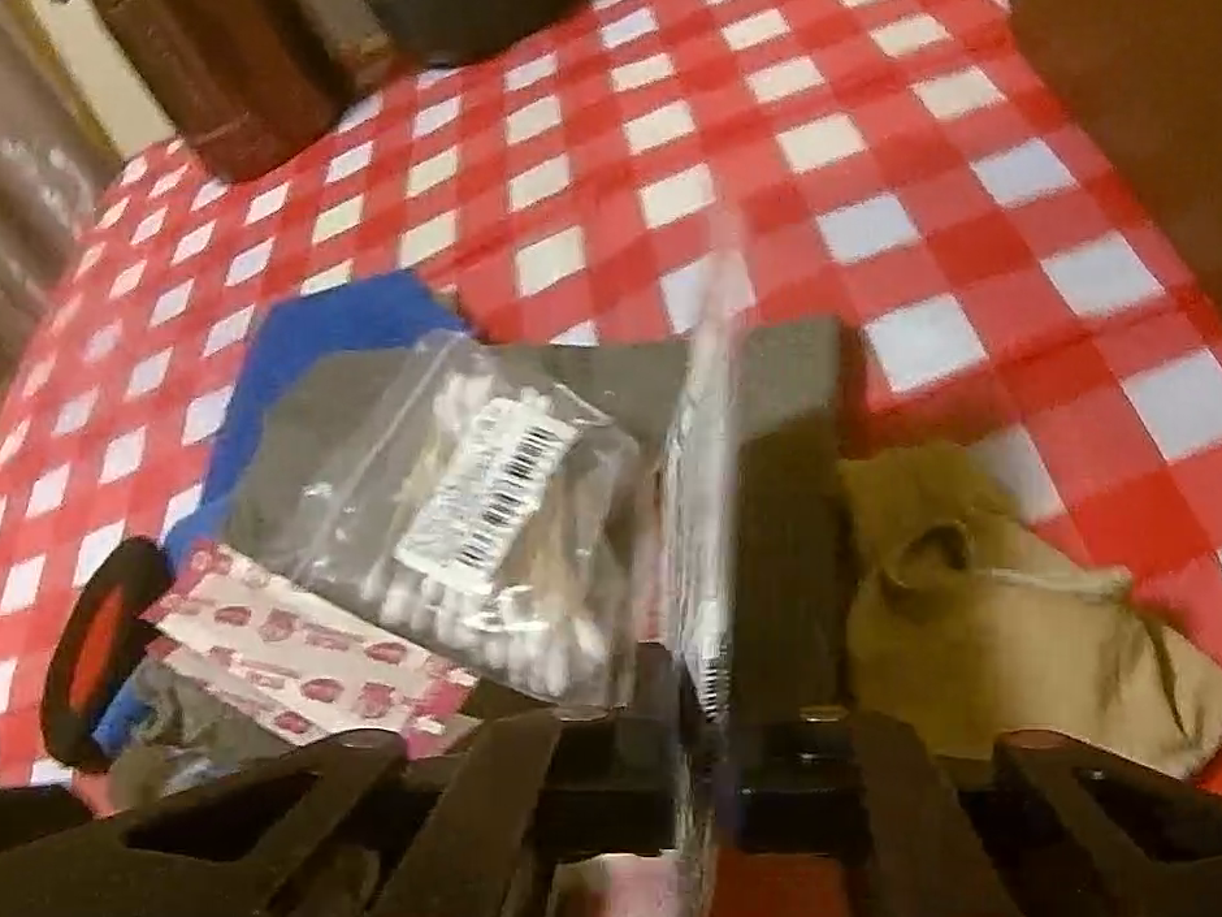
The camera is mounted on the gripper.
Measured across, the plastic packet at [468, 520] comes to 72 millimetres.
